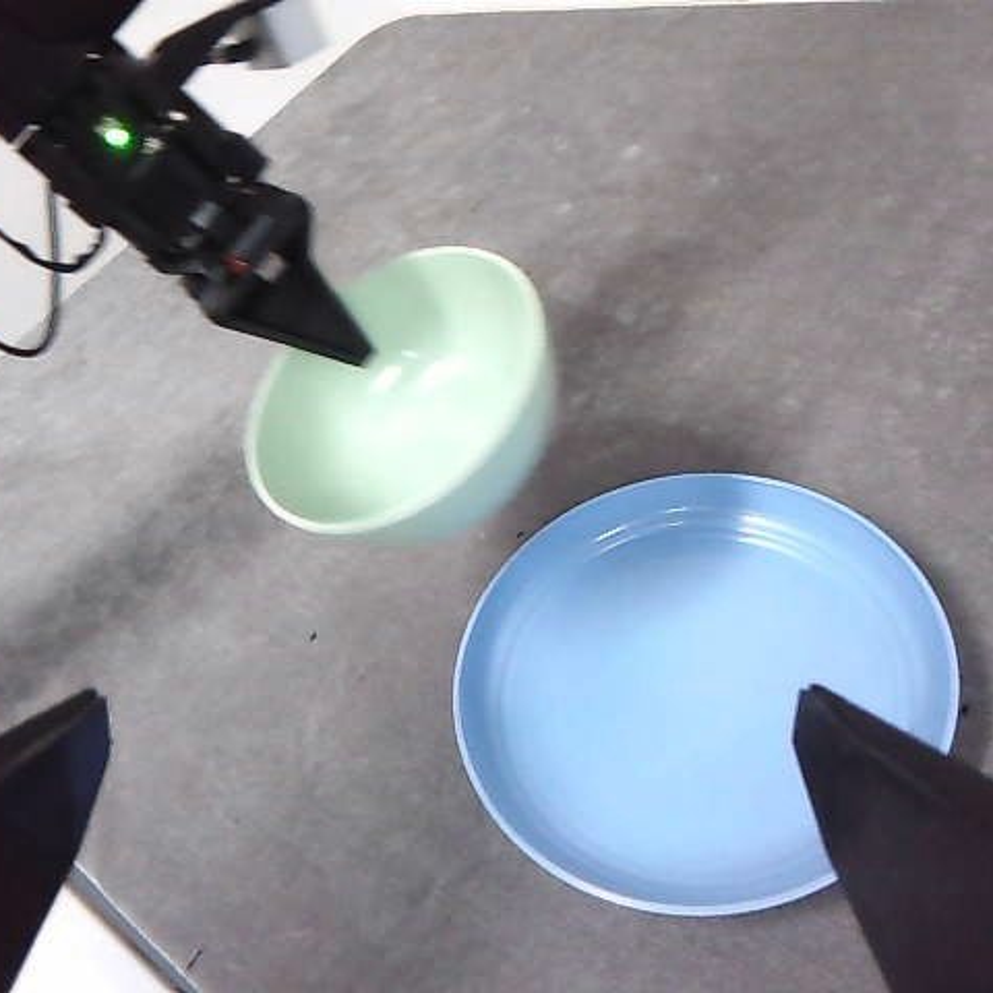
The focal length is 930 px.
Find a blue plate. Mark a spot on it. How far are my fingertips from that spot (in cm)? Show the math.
Where the fingertips would meet: pixel (458, 717), depth ≈ 12.3 cm
Blue plate: pixel (702, 694), depth ≈ 39.5 cm
Ahead = object depth - fingertip depth = 39.5 - 12.3 = 27.2 cm
Right of the fingertips ≈ 10.5 cm
Down from the fingertips ≈ 5.5 cm
Distance = sqrt(ahead^2 + right^2 + down^2) = sqrt(27.2^2 + 10.5^2 + 5.5^2) = 29.7 cm
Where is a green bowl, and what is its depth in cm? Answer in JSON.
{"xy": [402, 406], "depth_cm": 45.7}
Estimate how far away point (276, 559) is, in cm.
53.6
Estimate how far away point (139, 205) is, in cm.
36.8
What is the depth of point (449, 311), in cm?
43.7
